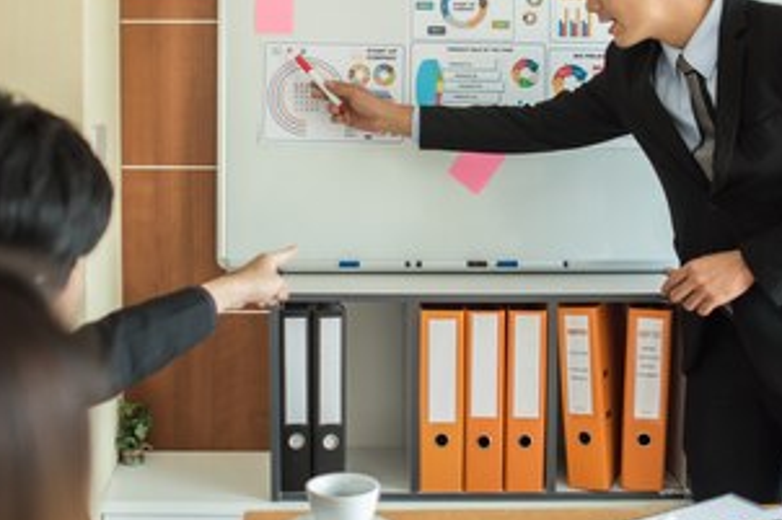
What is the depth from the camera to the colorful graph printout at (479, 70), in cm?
289.8
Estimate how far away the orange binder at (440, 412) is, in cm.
263.7
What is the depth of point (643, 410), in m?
2.660
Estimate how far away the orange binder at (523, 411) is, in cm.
264.8
